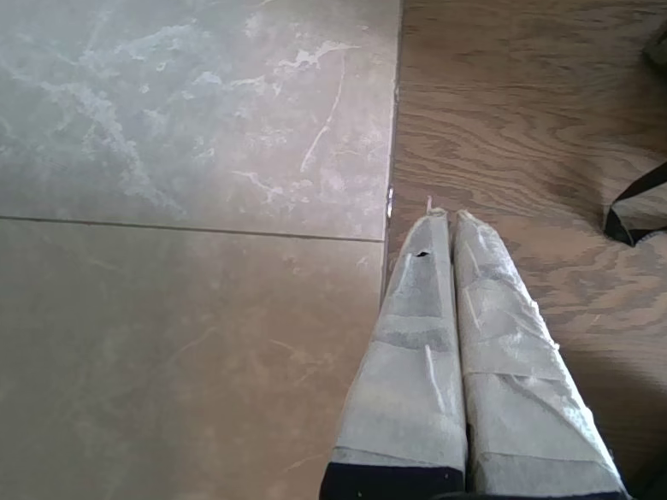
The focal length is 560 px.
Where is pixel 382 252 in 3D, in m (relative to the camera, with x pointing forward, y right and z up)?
(0.629, 0.060, -0.003)

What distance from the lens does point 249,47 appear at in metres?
0.678

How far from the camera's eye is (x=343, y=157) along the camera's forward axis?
64.8 cm

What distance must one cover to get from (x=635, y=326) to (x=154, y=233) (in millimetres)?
567

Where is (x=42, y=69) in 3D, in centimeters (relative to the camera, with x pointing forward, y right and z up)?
(71.0, -34.9, 21.9)

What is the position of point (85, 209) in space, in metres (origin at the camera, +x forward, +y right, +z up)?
(0.683, -0.288, 0.047)

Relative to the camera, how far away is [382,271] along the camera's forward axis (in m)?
0.622

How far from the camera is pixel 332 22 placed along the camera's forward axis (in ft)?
2.185

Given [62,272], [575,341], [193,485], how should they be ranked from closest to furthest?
[575,341] < [193,485] < [62,272]

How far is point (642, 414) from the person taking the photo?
575mm

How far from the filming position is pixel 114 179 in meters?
0.682

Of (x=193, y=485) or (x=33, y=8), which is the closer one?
(x=193, y=485)

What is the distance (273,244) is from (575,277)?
0.351 metres

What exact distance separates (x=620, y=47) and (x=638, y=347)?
1.159 feet

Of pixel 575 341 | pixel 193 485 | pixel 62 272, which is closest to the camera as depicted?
pixel 575 341

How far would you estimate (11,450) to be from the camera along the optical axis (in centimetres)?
67.0

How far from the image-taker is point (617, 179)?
599mm

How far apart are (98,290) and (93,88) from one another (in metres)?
0.244

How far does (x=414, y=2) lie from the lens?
25.72 inches

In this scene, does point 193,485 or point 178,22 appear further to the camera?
point 178,22

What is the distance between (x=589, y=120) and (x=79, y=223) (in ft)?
2.012

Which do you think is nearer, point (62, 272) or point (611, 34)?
point (611, 34)

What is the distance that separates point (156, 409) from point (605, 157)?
0.595m
